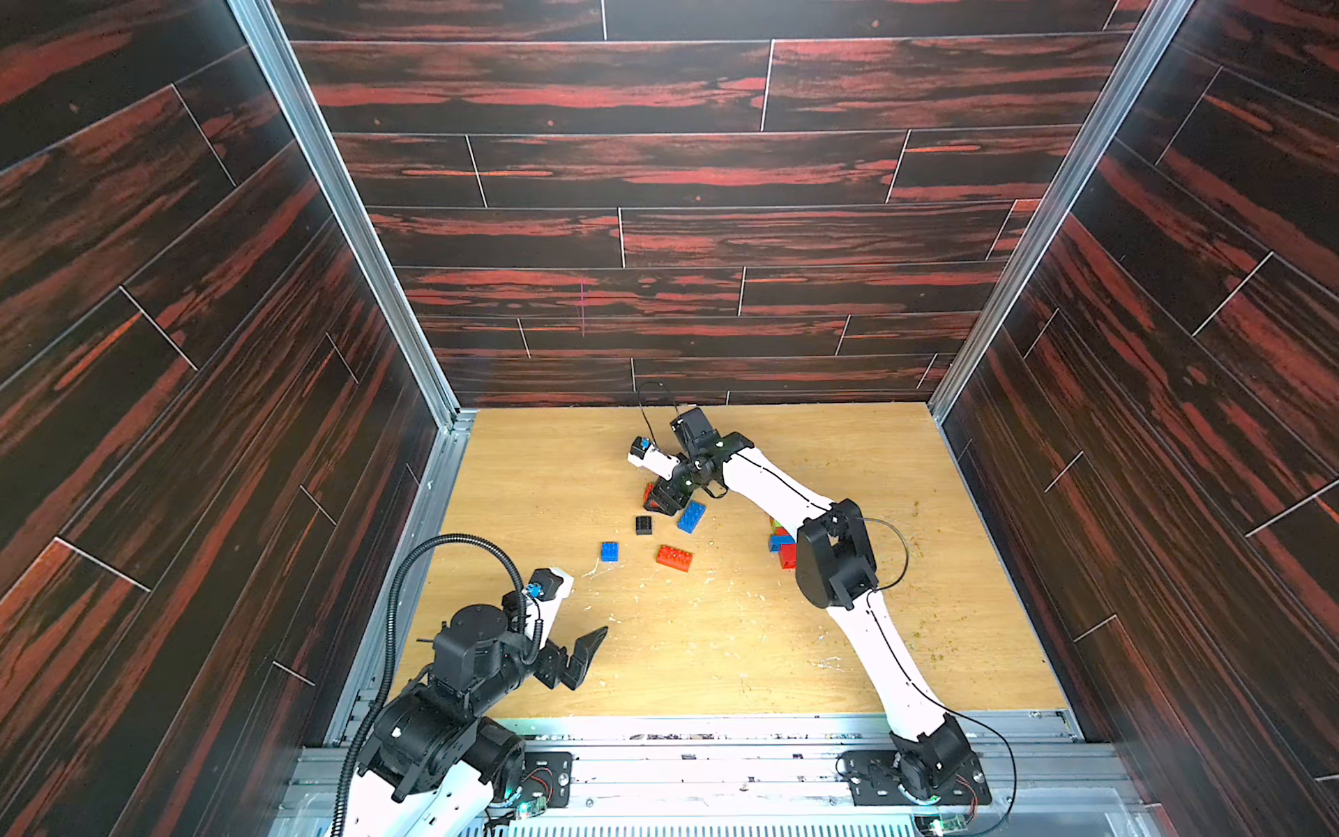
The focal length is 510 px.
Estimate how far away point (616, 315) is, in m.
1.035
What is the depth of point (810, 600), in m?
0.707
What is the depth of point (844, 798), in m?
0.738
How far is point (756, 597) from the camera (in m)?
0.936
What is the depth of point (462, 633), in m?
0.520
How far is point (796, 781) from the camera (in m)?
0.766
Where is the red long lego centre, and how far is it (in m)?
(667, 556), 0.968 m
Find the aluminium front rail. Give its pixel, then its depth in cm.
(631, 775), 76.6 cm
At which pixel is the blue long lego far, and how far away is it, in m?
(690, 519), 1.022 m
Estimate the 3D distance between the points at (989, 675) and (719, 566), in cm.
48.1
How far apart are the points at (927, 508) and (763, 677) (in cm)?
50.3
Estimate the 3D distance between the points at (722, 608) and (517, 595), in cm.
39.8
